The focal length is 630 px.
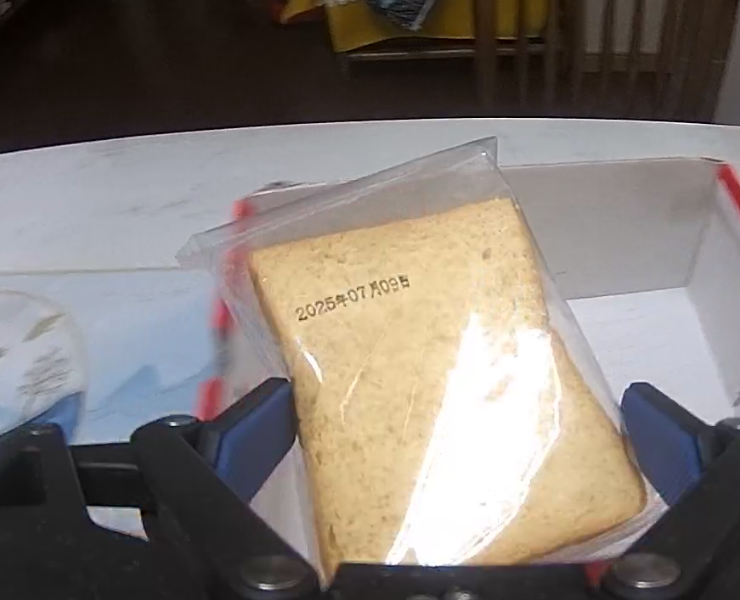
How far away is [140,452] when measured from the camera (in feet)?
0.284

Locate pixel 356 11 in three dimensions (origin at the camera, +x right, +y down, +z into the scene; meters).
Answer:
(-0.061, -0.867, 1.779)

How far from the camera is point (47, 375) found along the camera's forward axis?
415mm

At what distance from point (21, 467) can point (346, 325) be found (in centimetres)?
8.0

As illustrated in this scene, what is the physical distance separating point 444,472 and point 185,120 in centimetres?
210.8

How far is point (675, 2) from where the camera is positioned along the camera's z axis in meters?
1.705

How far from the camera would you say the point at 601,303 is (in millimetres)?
397

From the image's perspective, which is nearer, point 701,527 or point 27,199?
point 701,527

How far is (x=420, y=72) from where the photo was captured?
2011 millimetres

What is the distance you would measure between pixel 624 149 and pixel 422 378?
0.451 meters

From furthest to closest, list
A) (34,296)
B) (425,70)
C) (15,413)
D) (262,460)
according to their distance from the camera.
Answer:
(425,70) > (34,296) > (15,413) > (262,460)

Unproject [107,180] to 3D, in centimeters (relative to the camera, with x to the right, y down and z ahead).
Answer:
(-25.5, -10.8, 56.4)

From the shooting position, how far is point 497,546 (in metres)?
0.120

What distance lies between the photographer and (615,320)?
0.387m

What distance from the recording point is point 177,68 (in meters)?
2.330

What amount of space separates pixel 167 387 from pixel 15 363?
13.9cm

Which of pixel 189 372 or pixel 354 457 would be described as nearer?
pixel 354 457
